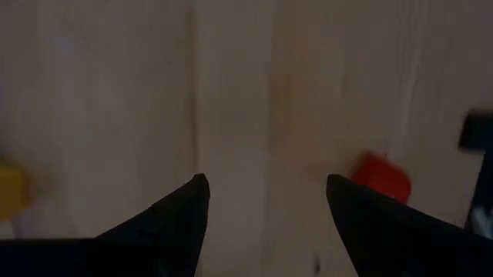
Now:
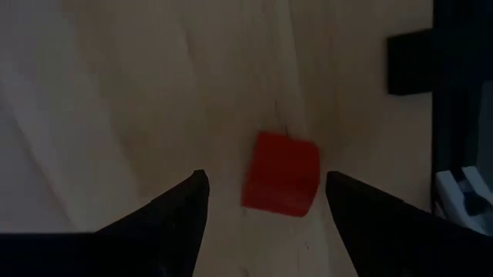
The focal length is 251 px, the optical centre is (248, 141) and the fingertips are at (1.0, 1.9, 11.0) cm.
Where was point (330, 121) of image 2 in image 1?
[416, 157]
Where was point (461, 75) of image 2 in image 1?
out of view
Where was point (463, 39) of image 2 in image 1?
out of view
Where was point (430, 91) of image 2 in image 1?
[482, 154]
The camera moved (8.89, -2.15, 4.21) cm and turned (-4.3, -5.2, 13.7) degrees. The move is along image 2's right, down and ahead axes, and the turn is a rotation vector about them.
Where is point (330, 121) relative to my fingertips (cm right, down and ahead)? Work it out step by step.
Same point in image 1: (416, 157)
Lens distortion: small
Without the rotation = (416, 157) rotated by (4.3, 5.2, -13.7) degrees = (448, 93)
Parallax in x = 448 - 330 = 118 px
Pixels from centre = 448 - 248 = 200 px
Depth = (focal length * move right - pixels from centre * move ahead) / parallax = (251 * 8.89 - 200 * 4.21) / 118 = (2231.39 - 842) / 118 = 1389.39 / 118 = 11.8 cm
Right of the camera = (x - centre x) * depth / focal length = (330 - 248) * 11.8 / 251 = 3.9 cm
Down from the camera = (y - centre y) * depth / focal length = (121 - 141) * 11.8 / 251 = -0.9 cm
From the fingertips = (right, down, depth) - fingertips = (3.9, -0.9, 11.8) - (1.0, 1.9, 11.0) = (2.9, -2.8, 0.8) cm
If I closed now, would that point be between the fingertips? no
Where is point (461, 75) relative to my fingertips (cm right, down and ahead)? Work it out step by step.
Same point in image 1: out of view, so can't triangulate
Depth: about 9.9 cm
Right of the camera: about 8.6 cm
Down from the camera: about -2.7 cm
From the fingertips = (right, down, depth) - fingertips = (8.6, -2.7, 9.9) - (1.0, 1.9, 11.0) = (7.6, -4.6, -1.1) cm
If I closed now, would that point be between the fingertips? no
